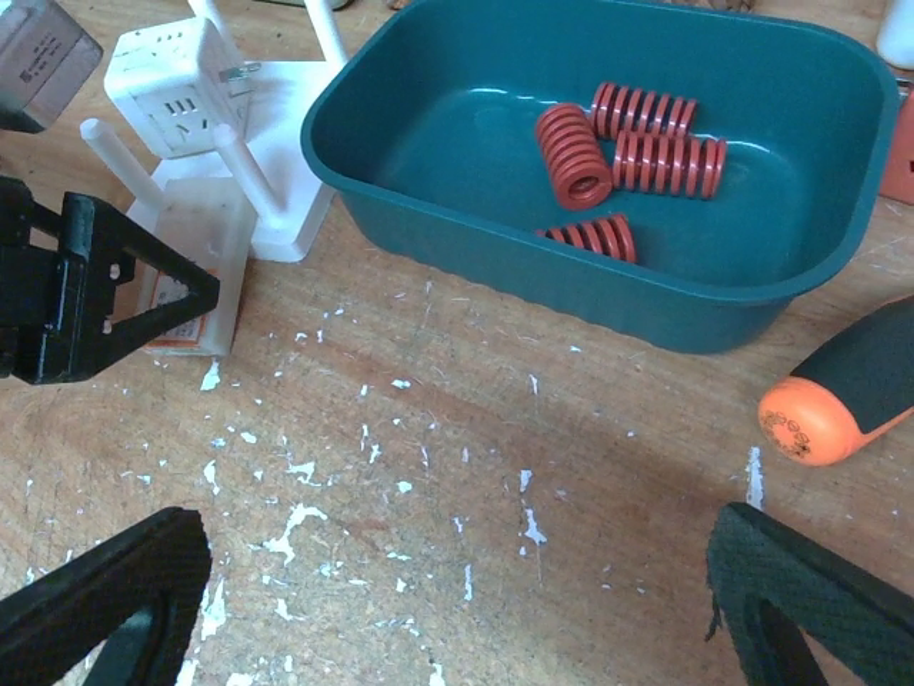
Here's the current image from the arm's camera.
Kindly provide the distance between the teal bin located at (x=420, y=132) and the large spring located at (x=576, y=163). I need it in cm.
Close to 11.1 cm.

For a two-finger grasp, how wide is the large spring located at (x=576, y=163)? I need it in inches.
Close to 1.1 in.

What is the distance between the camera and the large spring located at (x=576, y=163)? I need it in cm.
Depth: 27.6 cm.

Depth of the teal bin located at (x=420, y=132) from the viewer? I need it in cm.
Maybe 34.0 cm.

